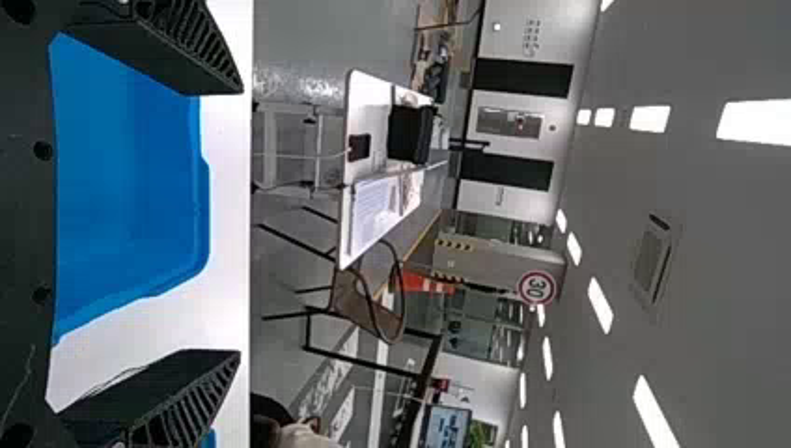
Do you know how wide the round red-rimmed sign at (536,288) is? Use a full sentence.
In reality, the round red-rimmed sign at (536,288) is 0.48 m wide.
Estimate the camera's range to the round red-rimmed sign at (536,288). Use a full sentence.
The round red-rimmed sign at (536,288) appears at a camera distance of 4.93 m.
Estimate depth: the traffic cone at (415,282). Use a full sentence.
The distance from the camera to the traffic cone at (415,282) comes out to 4.90 m.
